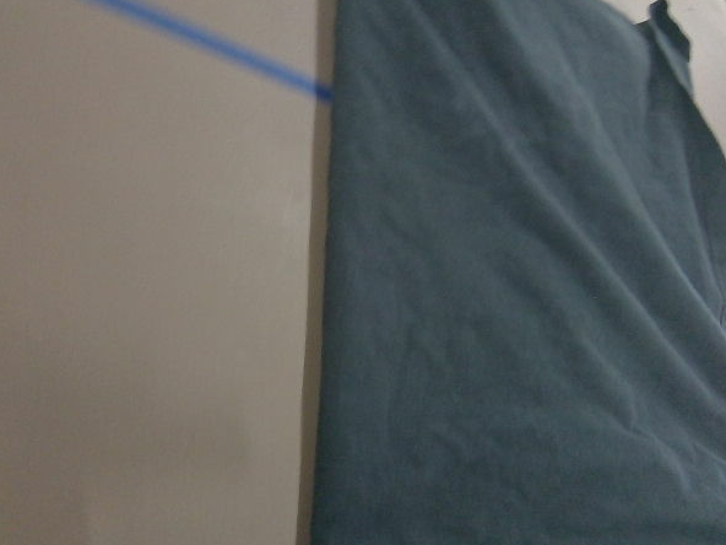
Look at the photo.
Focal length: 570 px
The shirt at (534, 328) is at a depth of 28.6 centimeters.
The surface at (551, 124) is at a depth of 34.5 centimeters.
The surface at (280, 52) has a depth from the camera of 24.9 centimeters.
